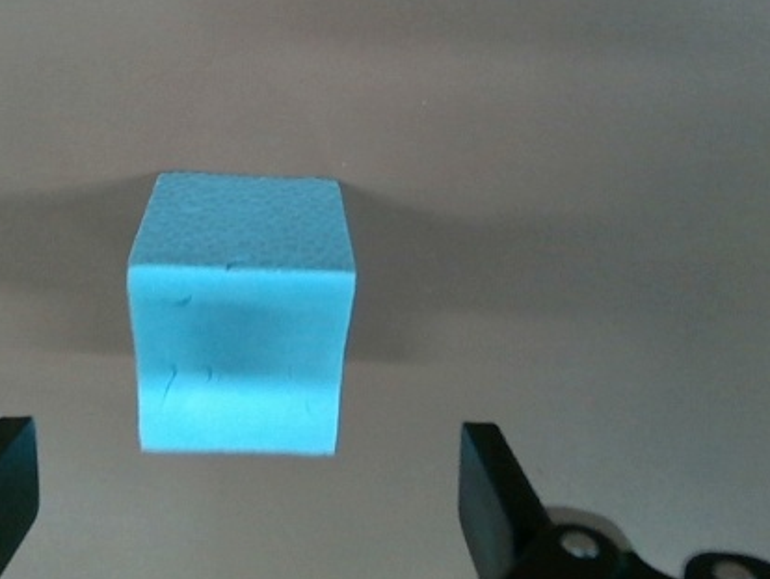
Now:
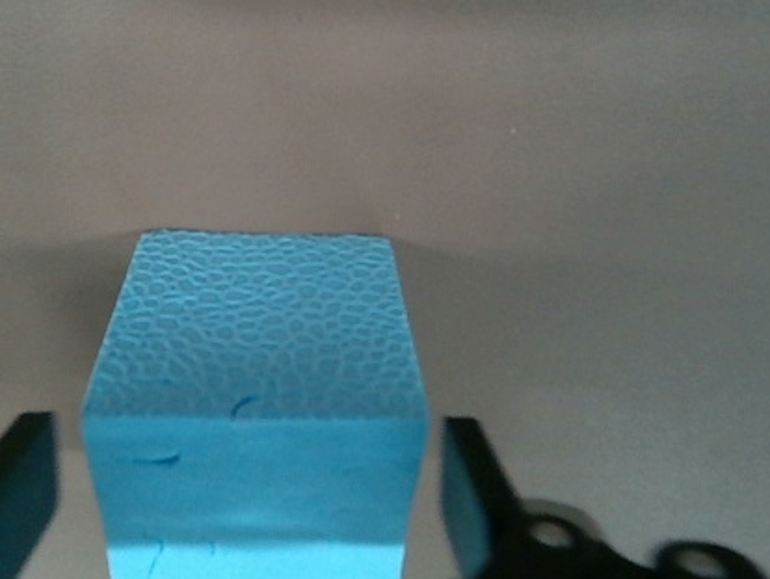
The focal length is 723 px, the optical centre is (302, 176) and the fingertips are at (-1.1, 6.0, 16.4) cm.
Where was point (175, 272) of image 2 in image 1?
[185, 195]
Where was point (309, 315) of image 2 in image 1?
[279, 220]
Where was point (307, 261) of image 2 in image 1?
[278, 192]
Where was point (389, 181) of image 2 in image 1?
[337, 137]
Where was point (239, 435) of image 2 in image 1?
[230, 284]
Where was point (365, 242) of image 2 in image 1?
[320, 182]
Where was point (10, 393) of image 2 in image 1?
[51, 300]
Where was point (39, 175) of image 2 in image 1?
[87, 129]
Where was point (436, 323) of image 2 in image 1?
[370, 245]
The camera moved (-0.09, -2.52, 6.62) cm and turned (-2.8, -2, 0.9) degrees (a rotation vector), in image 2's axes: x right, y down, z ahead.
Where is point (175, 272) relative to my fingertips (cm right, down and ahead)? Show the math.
Match in image 1: (185, 195)
Lens distortion: small
Without the rotation = (185, 195) rotated by (2.8, 2, -0.9) degrees = (211, 161)
Shift in y = 161 − 272 = -111 px
Pixels from centre = 161 − 176 = -15 px
Depth = (focal length × move down − pixels from centre × move ahead) ÷ shift = (723 × (-2.52) − (-15) × 6.62) ÷ (-111) = (-1821.96 − (-99.3)) ÷ (-111) = -1722.66 ÷ (-111) = 15.5 cm
Right of the camera = (x − centre x) × depth ÷ focal length = (175 − 302) × 15.5 ÷ 723 = -2.7 cm
Down from the camera = (y − centre y) × depth ÷ focal length = (272 − 176) × 15.5 ÷ 723 = 2.1 cm
Offset = (right, down, depth) − fingertips = (-2.7, 2.1, 15.5) − (-1.1, 6.0, 16.4) = (-1.6, -3.9, -0.9) cm
Between the fingers? no
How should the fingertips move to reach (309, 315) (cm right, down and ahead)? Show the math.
Match in image 1: (279, 220)
Lens distortion: small
Without the rotation = (279, 220) rotated by (2.8, 2, -0.9) degrees = (305, 185)
Shift in y = 185 − 315 = -130 px
Pixels from centre = 185 − 176 = 9 px
Depth = (focal length × move down − pixels from centre × move ahead) ÷ shift = (723 × (-2.52) − 9 × 6.62) ÷ (-130) = (-1821.96 − 59.58) ÷ (-130) = -1881.54 ÷ (-130) = 14.5 cm
Right of the camera = (x − centre x) × depth ÷ focal length = (309 − 302) × 14.5 ÷ 723 = 0.1 cm
Down from the camera = (y − centre y) × depth ÷ focal length = (315 − 176) × 14.5 ÷ 723 = 2.8 cm
Offset = (right, down, depth) − fingertips = (0.1, 2.8, 14.5) − (-1.1, 6.0, 16.4) = (1.2, -3.2, -1.9) cm
Between the fingers? no
